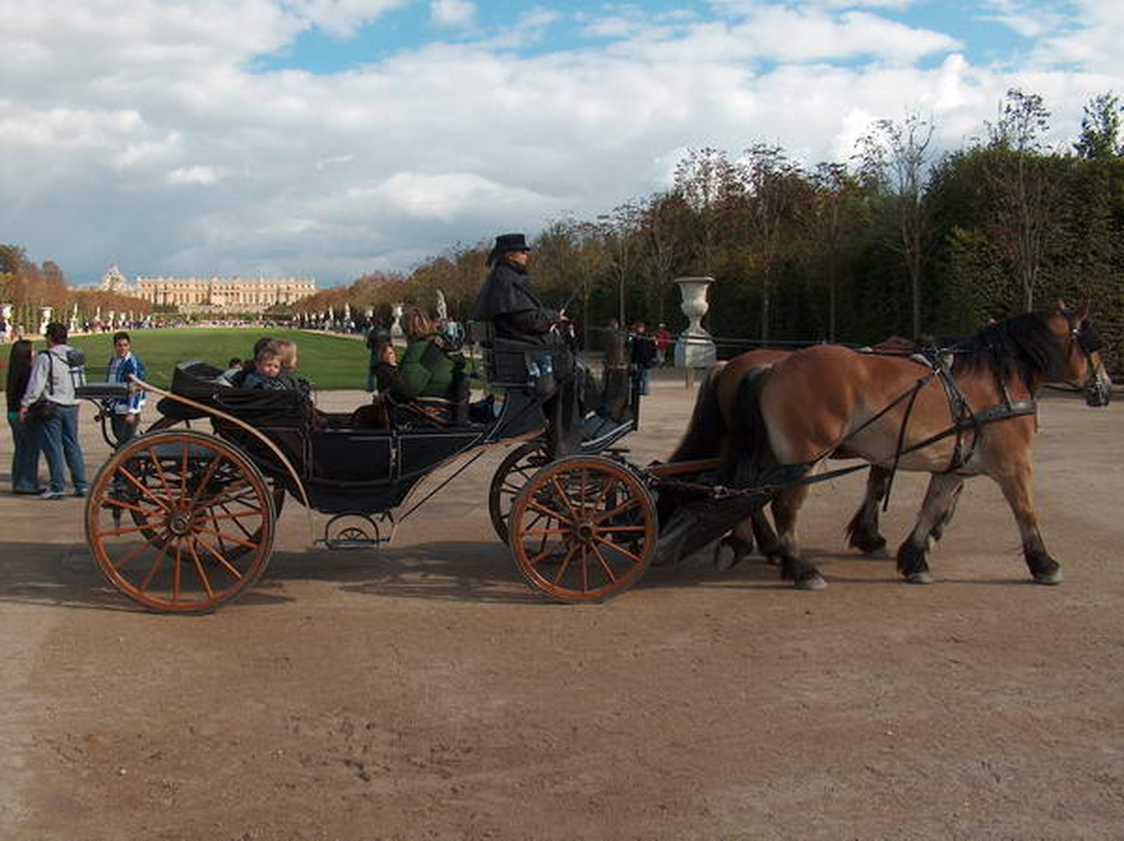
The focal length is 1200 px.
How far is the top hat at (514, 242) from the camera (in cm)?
793.3
